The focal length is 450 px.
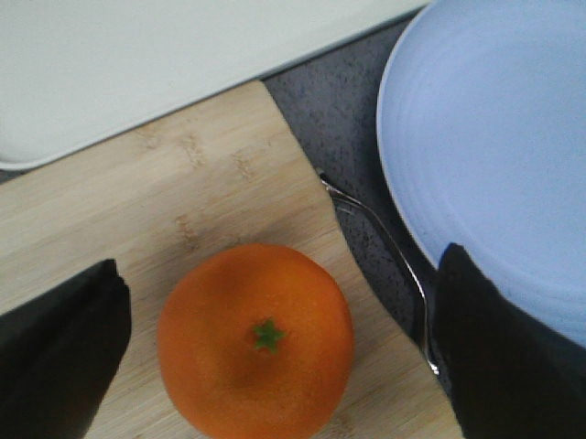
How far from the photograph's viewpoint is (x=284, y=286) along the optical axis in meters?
0.152

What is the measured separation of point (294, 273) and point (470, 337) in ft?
0.248

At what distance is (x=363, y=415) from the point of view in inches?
7.65

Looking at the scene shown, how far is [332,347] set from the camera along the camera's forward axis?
15.1 centimetres

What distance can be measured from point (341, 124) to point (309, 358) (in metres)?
0.141

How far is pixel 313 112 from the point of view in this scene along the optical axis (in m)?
0.250

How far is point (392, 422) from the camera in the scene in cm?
19.4

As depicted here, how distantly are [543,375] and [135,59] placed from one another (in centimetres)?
24.3

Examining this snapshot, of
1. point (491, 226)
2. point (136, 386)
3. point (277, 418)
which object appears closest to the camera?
point (277, 418)

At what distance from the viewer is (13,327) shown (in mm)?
69

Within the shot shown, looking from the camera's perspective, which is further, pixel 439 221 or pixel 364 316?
pixel 439 221

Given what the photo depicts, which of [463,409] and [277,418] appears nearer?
[463,409]

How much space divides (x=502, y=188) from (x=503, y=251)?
35mm

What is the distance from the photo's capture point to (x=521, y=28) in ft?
0.904

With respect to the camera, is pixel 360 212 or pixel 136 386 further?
pixel 360 212

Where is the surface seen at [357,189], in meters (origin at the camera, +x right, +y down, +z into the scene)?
(0.034, -0.005, 0.238)

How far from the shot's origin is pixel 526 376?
2.85 inches

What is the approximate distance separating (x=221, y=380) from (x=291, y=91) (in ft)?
0.537

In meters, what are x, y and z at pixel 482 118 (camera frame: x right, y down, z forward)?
(0.108, -0.046, 0.257)

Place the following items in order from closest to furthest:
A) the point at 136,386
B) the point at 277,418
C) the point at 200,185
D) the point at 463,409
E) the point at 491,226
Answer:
the point at 463,409, the point at 277,418, the point at 136,386, the point at 200,185, the point at 491,226

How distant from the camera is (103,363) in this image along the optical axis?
0.294 ft

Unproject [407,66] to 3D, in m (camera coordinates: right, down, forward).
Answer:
(0.062, -0.072, 0.245)

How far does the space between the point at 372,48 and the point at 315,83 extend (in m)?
0.043
